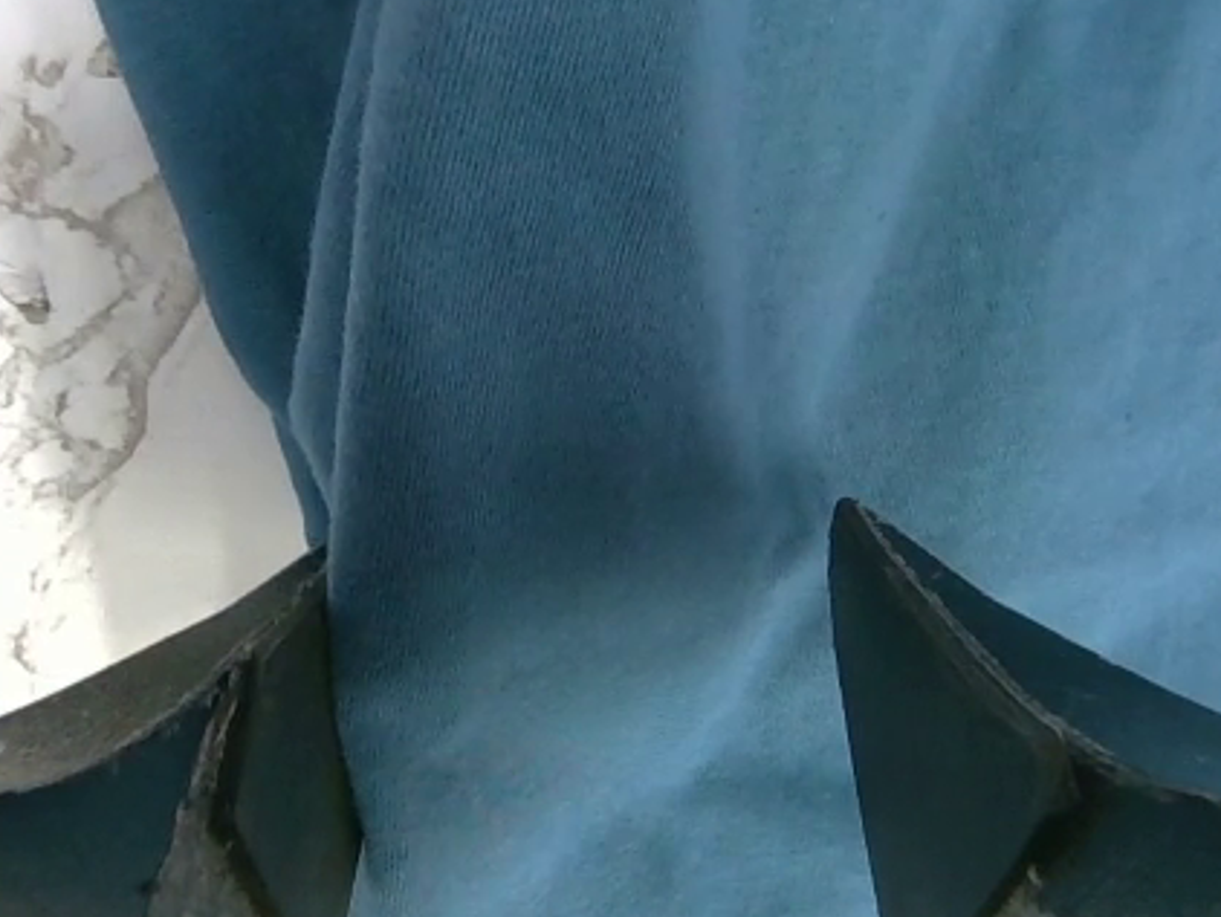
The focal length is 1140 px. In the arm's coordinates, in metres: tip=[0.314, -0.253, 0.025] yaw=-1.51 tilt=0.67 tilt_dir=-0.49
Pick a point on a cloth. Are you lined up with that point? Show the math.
Cloth: at (704, 120)
Going straight down, the gripper lands at: (608, 539)
Gap right in the image ≈ 0.003 m
Gap up in the image ≈ 0.055 m
Image right, in the arm's axes = (cos(yaw), sin(yaw)) = (cos(-1.51), sin(-1.51)) = (0.061, -0.998)
Image up, in the arm's axes = (-sin(yaw), cos(yaw)) = (0.998, 0.061)
Move = gap right × image right + gap up × image up = 0.003 × (0.061, -0.998) + 0.055 × (0.998, 0.061) = (0.055, 0.000) m
New position = tip + move = (0.314, -0.253) + (0.055, 0.000) = (0.369, -0.253) m
Distance to move = √(0.055² + 0.000²) = 0.055 m
Lined up (within 0.02 m)? 0.055 ≥ 0.02, so no
